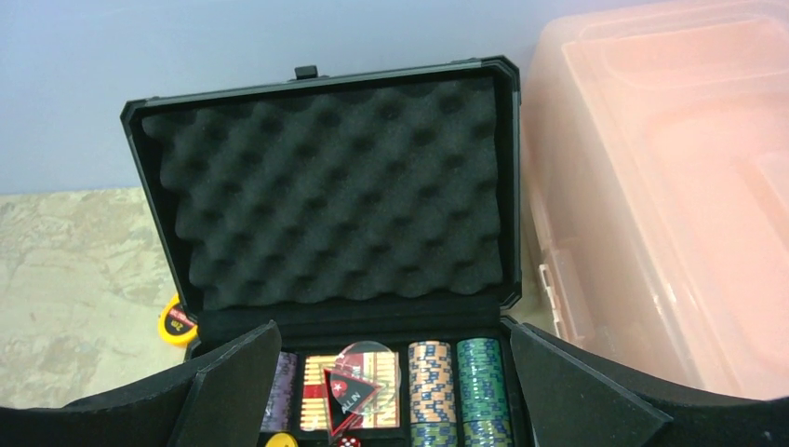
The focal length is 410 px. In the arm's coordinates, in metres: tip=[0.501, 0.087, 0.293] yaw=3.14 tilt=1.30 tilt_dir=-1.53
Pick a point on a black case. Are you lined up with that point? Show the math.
Black case: at (445, 316)
Spot straight below the gripper: (434, 414)
Error right in the image ≈ 0.014 m
Error up in the image ≈ 0.082 m
Image right, in the arm's axes = (cos(yaw), sin(yaw)) = (cos(3.14), sin(3.14)) = (-1.000, 0.002)
Image up, in the arm's axes = (-sin(yaw), cos(yaw)) = (-0.002, -1.000)
Move = error right × image right + error up × image up = 0.014 × (-1.000, 0.002) + 0.082 × (-0.002, -1.000) = (-0.014, -0.082) m
Target = tip + move = (0.501, 0.087) + (-0.014, -0.082) = (0.487, 0.005) m
Length of the move = √((-0.014)² + (-0.082)²) = 0.083 m
Lined up (within 0.02 m)? 0.083 ≥ 0.02, so no
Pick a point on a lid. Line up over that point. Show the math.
Lid: at (329, 183)
Spot straight below the gripper: (434, 414)
Error right in the image ≈ -0.075 m
Error up in the image ≈ 0.173 m
Image right, in the arm's axes = (cos(yaw), sin(yaw)) = (cos(3.14), sin(3.14)) = (-1.000, 0.002)
Image up, in the arm's axes = (-sin(yaw), cos(yaw)) = (-0.002, -1.000)
Move = error right × image right + error up × image up = -0.075 × (-1.000, 0.002) + 0.173 × (-0.002, -1.000) = (0.075, -0.173) m
Target = tip + move = (0.501, 0.087) + (0.075, -0.173) = (0.576, -0.086) m
Length of the move = √(0.075² + (-0.173)²) = 0.189 m
Already lined up (within 0.02 m)? 0.189 ≥ 0.02, so no
